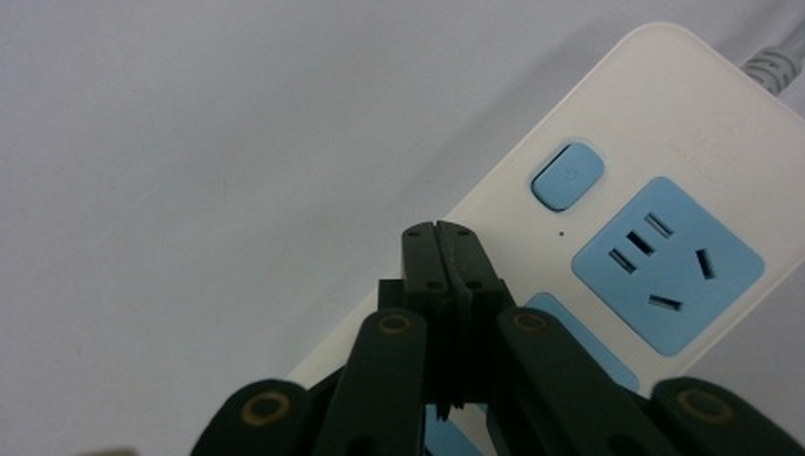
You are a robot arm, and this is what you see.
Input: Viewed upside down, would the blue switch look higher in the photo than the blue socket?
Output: No.
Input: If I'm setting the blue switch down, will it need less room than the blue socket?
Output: Yes.
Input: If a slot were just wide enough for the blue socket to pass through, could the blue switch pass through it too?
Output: Yes.
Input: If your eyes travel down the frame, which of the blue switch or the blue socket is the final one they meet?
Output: The blue socket.
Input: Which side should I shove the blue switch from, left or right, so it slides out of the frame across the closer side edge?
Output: Left.
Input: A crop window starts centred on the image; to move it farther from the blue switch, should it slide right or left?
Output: Left.
